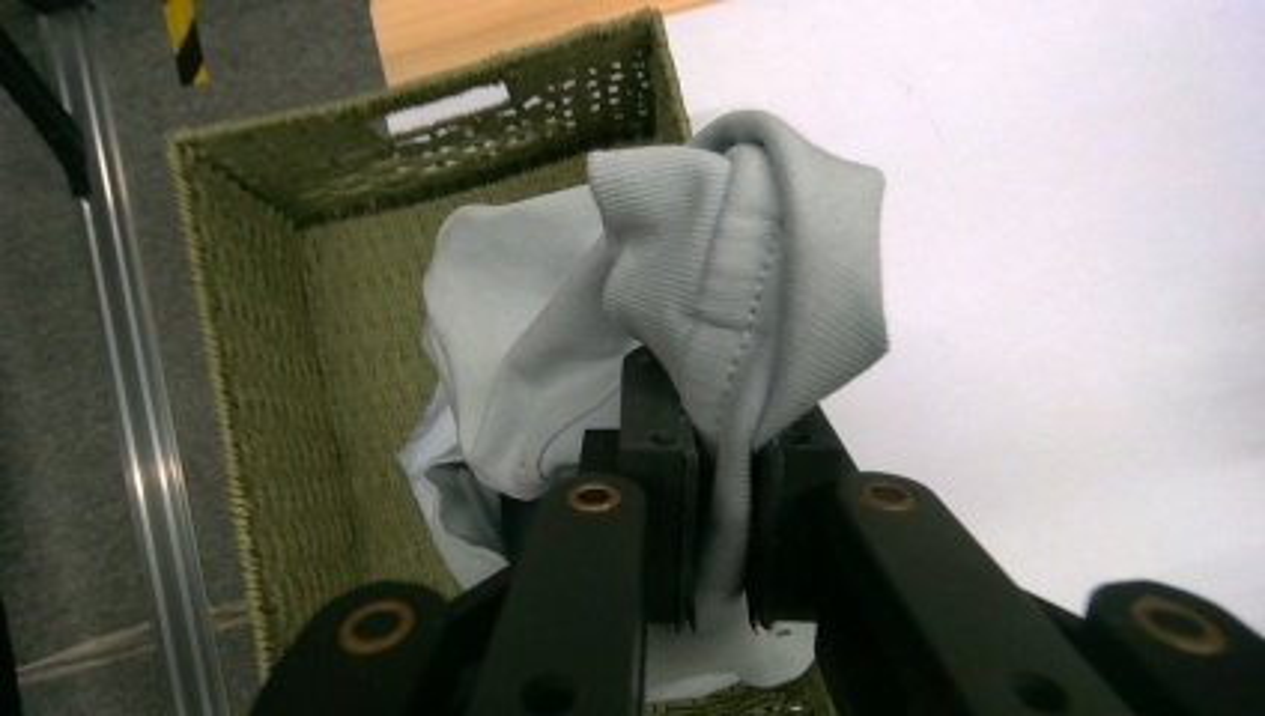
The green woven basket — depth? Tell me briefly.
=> 43.6 cm from the camera.
